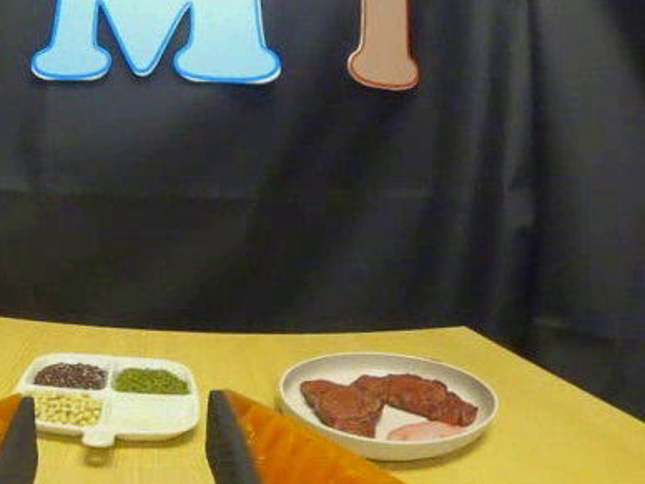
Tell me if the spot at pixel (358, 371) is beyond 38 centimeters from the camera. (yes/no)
Yes
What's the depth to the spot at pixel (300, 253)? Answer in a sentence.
The spot at pixel (300, 253) has a depth from the camera of 83.8 centimeters.
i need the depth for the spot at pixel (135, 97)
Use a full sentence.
The distance from the camera to the spot at pixel (135, 97) comes out to 71.6 centimeters.
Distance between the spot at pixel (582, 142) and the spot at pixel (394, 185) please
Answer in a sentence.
The 3D distance between the spot at pixel (582, 142) and the spot at pixel (394, 185) comes to 37.5 centimeters.
